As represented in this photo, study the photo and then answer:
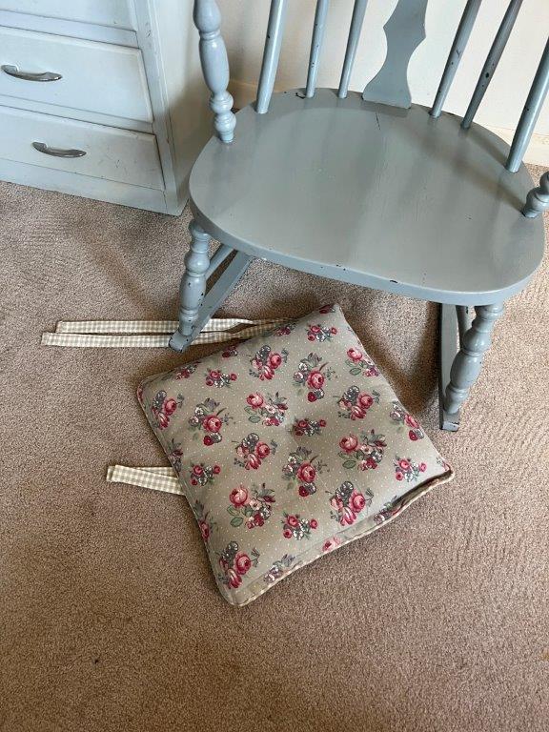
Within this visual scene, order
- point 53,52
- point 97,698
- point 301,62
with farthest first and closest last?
point 301,62, point 53,52, point 97,698

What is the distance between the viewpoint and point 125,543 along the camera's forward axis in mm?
933

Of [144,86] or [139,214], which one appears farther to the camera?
[139,214]

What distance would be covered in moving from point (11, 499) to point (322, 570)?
0.52m

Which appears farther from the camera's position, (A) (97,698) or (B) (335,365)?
(B) (335,365)

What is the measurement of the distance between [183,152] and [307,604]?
882 millimetres

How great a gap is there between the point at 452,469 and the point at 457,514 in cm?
8

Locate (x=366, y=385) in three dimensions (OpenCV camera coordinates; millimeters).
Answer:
(159, 34, 1005)

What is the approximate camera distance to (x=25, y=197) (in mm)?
1301

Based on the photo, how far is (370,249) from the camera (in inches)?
30.6

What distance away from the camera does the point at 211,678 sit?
84cm

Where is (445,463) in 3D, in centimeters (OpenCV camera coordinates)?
(28, 16, 96)

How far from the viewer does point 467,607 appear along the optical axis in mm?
904

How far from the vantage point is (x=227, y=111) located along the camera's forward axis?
83cm

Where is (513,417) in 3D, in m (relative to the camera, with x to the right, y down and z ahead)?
(0.44, 0.10, 1.07)

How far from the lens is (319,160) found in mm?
861

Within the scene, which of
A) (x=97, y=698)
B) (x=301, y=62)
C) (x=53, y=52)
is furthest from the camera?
(x=301, y=62)

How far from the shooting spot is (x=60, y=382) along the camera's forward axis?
42.4 inches

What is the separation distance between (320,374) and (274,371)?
0.08 m

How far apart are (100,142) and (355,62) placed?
1.84 feet

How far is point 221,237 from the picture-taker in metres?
0.79

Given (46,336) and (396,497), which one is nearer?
(396,497)

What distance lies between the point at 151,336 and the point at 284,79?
0.69 m
